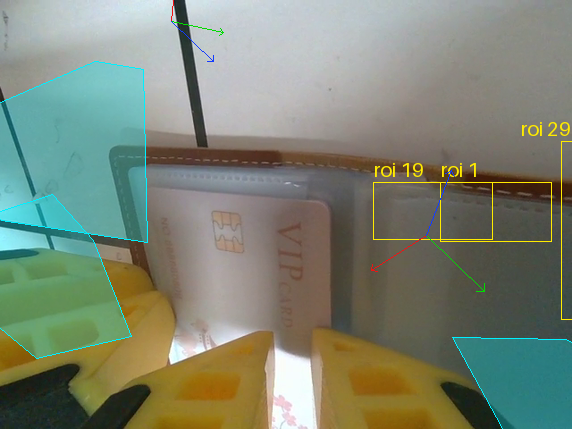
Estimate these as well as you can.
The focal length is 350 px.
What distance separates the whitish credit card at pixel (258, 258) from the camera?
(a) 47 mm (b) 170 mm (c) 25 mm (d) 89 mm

d

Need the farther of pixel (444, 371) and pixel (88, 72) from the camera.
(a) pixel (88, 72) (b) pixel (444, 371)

a

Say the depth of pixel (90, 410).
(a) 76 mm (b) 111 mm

a

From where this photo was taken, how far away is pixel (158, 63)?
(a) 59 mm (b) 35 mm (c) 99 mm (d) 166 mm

c

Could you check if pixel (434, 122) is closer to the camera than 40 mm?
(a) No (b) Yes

a

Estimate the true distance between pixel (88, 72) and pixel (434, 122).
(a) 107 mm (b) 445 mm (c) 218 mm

a

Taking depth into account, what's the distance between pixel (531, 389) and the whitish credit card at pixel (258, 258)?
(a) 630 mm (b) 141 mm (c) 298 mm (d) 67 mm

d

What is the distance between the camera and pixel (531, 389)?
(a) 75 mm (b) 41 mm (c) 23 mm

a

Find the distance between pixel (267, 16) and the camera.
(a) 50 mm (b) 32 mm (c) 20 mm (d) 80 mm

d

